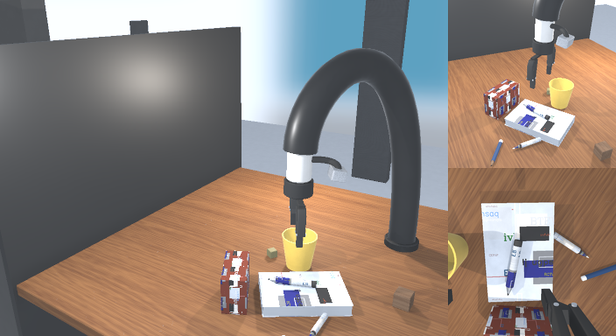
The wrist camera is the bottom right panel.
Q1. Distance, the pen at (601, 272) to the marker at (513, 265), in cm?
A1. around 19 centimetres

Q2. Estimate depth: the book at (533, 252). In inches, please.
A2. around 11 inches

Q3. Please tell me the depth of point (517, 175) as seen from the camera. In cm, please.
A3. around 27 centimetres

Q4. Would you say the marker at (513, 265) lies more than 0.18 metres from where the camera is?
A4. yes

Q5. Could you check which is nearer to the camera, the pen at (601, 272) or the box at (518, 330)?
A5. the box

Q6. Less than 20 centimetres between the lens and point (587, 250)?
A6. no

